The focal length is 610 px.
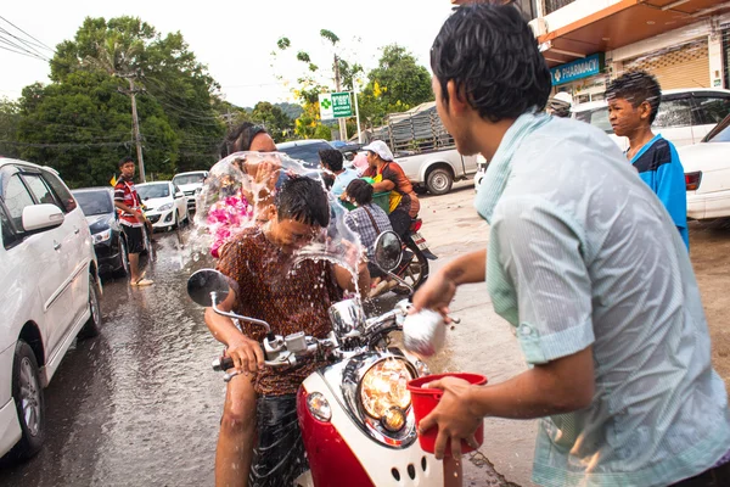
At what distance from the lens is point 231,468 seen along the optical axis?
7.48 ft

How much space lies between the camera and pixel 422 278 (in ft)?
21.9

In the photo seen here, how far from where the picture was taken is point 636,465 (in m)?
1.17

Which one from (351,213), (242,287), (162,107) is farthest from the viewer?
(162,107)

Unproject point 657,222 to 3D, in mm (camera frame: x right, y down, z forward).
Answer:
(554, -40, 1155)

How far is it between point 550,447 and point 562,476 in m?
0.07

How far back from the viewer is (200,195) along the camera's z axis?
2.94 metres

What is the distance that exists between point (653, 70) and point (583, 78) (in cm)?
377

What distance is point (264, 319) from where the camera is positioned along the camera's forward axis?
2.53 metres

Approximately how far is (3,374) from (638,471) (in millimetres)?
3424

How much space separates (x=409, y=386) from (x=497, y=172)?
0.52 metres

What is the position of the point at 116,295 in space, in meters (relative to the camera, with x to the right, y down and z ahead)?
(-3.82, 0.79, 9.38)

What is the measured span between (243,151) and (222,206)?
23.1 inches

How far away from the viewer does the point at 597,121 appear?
367 inches

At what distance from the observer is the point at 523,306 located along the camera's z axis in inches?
42.4

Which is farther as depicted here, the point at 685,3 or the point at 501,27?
the point at 685,3

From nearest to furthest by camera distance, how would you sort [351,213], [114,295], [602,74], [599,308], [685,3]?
[599,308] < [351,213] < [114,295] < [685,3] < [602,74]

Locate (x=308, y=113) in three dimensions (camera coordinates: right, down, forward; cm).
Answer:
(-297, -681, 3206)

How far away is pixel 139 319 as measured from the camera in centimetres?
763

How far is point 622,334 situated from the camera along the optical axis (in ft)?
3.71

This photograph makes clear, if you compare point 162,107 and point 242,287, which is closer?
point 242,287

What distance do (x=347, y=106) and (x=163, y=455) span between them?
25708mm

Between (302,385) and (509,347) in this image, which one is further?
(509,347)
